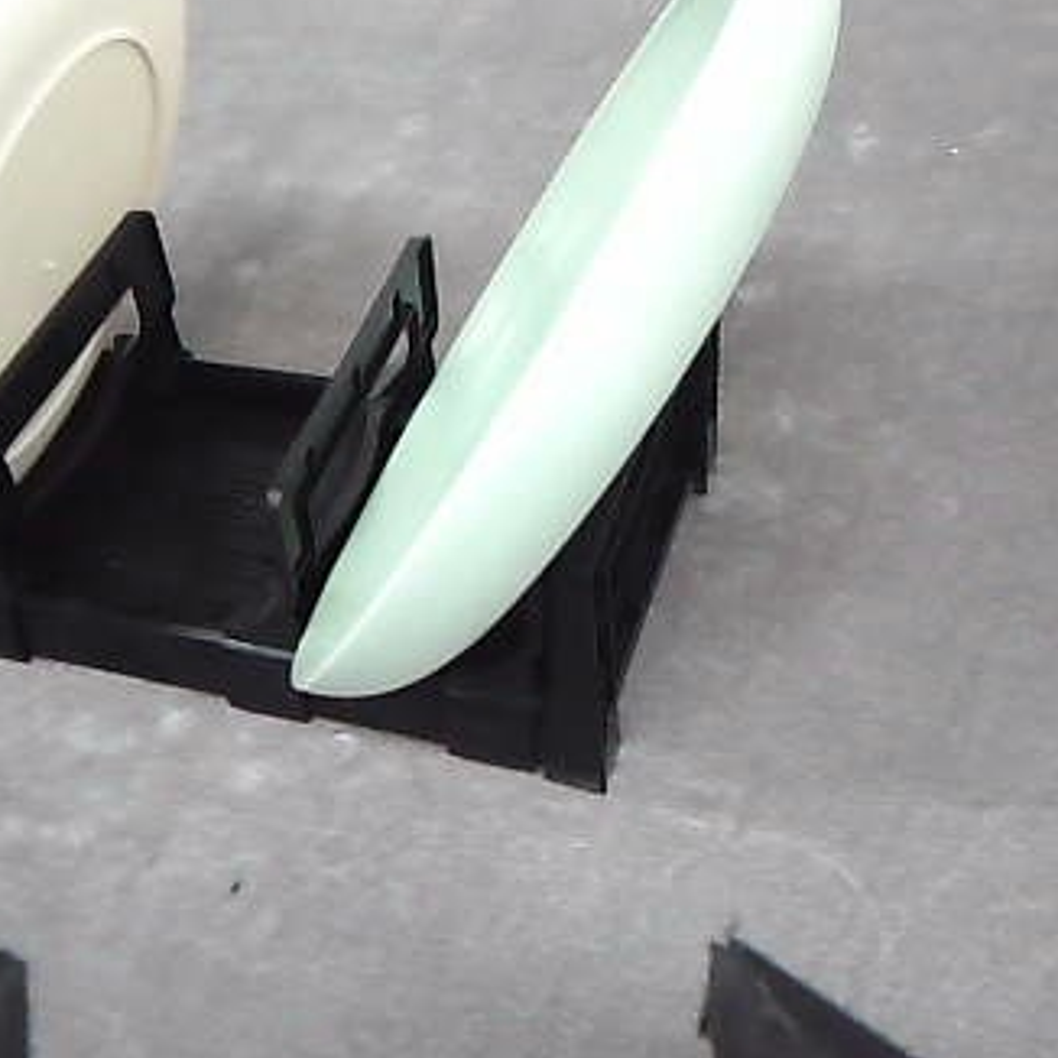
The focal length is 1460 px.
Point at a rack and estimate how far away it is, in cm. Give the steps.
Pixel: (163, 550)
Edge pixels: (32, 655), (129, 215)
Span in pixels = √((129 − 32)² + (655 − 215)²) = 451 px
True span ≈ 12.7 cm
Distance = focal length × true span ÷ span in pixels = 1460 × 12.7 ÷ 451 = 41.1 cm
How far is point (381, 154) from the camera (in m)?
0.55
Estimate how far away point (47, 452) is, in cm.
42.0
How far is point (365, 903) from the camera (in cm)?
34.8
